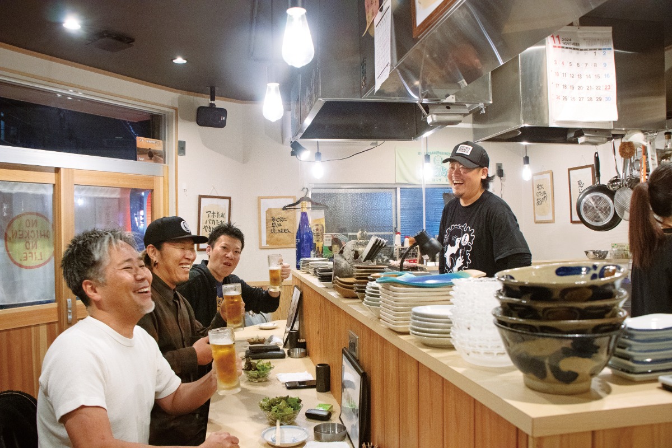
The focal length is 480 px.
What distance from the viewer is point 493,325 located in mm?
1066

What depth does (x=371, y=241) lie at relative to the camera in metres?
2.31

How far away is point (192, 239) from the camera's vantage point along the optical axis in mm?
2893

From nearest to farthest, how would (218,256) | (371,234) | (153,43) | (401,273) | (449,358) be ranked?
(449,358) → (401,273) → (218,256) → (153,43) → (371,234)

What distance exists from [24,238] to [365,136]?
354cm

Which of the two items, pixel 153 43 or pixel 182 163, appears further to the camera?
pixel 182 163

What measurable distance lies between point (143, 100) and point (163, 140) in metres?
0.54

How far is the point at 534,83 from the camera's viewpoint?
9.68 ft

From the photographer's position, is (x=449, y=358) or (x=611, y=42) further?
(x=611, y=42)

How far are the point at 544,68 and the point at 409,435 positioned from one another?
240 cm

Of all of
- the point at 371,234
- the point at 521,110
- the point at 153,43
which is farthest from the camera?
the point at 371,234

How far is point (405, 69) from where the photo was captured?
6.68 ft

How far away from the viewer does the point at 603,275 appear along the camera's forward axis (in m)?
0.83

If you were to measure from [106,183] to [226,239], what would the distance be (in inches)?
94.1

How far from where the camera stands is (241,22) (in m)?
4.03

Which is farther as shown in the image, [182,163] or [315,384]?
[182,163]

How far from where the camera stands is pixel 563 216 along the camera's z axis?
7508mm

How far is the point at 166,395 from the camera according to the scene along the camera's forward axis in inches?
87.6

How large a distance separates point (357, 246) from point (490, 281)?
1325 millimetres

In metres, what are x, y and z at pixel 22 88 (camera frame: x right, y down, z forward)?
(-3.05, -1.32, 4.70)

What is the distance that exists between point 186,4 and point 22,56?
2.01 meters

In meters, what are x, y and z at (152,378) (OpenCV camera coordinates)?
(-0.80, 0.67, 2.10)

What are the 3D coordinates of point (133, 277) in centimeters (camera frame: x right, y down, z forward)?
(-81, 21, 193)
